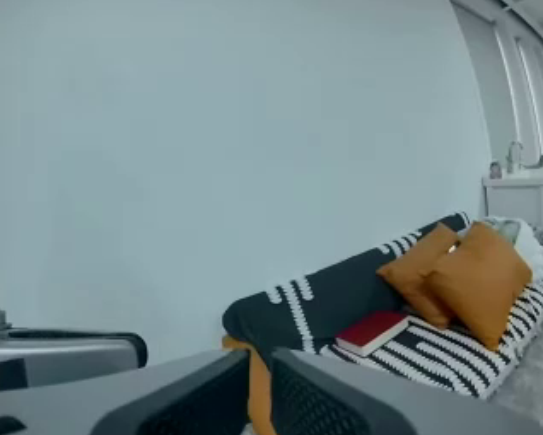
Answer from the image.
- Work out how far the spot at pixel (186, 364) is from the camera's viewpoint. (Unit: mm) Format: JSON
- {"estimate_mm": 82}
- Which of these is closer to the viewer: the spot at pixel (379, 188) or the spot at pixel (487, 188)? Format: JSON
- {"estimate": "spot at pixel (379, 188)"}
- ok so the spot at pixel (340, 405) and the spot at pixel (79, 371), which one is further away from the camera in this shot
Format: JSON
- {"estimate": "spot at pixel (79, 371)"}
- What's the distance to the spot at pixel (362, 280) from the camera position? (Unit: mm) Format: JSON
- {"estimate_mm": 1103}
